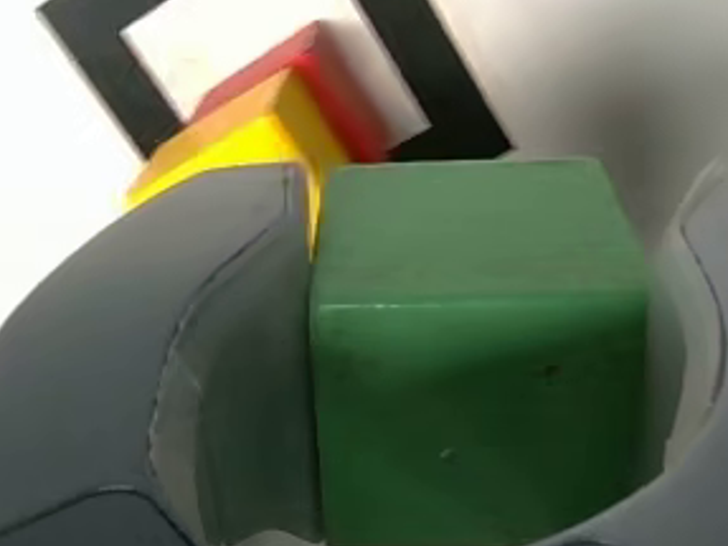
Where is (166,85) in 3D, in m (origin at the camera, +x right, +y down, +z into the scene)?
(-0.058, -0.055, 0.288)

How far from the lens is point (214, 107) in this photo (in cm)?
25.6

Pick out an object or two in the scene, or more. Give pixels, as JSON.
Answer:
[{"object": "green cube", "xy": [473, 344]}]

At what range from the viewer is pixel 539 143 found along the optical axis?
292mm

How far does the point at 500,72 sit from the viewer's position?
0.28 metres

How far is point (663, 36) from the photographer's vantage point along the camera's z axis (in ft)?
0.91

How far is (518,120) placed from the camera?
28.9 centimetres

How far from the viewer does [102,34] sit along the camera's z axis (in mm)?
281

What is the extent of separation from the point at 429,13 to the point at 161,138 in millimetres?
87

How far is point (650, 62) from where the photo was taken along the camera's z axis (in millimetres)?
281

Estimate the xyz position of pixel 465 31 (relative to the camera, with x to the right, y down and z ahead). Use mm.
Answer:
(28, -67, 278)

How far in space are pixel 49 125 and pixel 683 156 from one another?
0.19 metres

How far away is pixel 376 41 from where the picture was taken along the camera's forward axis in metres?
0.28
